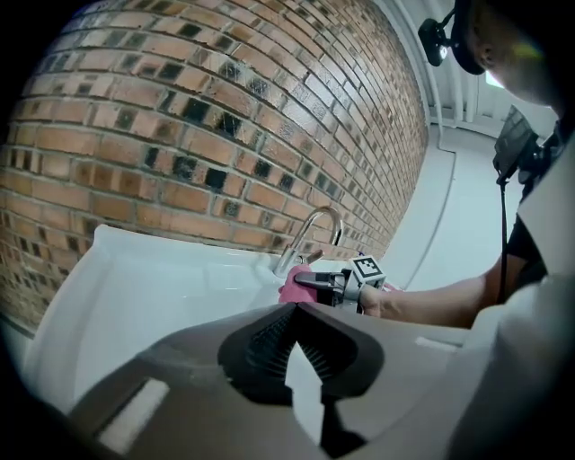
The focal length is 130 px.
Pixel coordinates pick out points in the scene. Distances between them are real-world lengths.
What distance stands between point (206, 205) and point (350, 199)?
0.549 m

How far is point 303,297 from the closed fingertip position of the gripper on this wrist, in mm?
169

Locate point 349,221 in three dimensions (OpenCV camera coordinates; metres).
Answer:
(0.293, -0.054, 0.633)

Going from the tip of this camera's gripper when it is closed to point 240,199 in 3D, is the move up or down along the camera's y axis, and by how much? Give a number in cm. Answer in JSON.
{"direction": "up", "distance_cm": 13.6}

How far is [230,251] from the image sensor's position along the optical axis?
360 millimetres

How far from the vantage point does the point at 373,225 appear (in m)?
0.806

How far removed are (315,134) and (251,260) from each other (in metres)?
0.423

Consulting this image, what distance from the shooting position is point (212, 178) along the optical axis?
0.269 meters

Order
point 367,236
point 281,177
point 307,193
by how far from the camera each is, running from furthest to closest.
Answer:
1. point 367,236
2. point 307,193
3. point 281,177

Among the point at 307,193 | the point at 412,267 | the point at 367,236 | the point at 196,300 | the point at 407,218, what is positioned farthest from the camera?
the point at 407,218

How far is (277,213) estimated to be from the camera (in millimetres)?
400

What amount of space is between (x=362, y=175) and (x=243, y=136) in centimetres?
51.6

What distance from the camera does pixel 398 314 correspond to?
178 mm

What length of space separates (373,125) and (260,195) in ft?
1.920

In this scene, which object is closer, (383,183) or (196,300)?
(196,300)

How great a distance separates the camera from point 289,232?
45.8 centimetres

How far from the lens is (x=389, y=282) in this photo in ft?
3.569

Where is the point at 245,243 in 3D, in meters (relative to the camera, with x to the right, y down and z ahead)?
(-0.132, 0.034, 0.387)

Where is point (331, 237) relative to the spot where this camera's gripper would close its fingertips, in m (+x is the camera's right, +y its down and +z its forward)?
(0.079, -0.042, 0.165)

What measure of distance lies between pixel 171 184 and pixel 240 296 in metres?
0.296

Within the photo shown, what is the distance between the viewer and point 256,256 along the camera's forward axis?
40.4cm

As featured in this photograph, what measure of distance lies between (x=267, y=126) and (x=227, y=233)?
0.290 m

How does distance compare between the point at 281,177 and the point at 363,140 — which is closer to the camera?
the point at 281,177

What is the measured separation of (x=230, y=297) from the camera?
27.8 centimetres

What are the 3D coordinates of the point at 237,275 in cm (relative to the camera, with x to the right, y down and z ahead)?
(-14.1, 11.5, 34.0)

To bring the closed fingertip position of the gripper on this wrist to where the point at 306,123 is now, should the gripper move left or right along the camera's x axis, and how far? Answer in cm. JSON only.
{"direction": "right", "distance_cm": 3.8}

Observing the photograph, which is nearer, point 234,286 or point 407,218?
point 234,286
